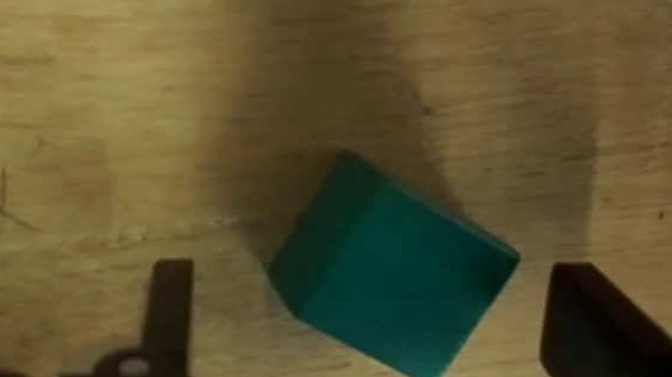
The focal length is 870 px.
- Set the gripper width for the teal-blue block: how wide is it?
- Approx. 3.9 cm.
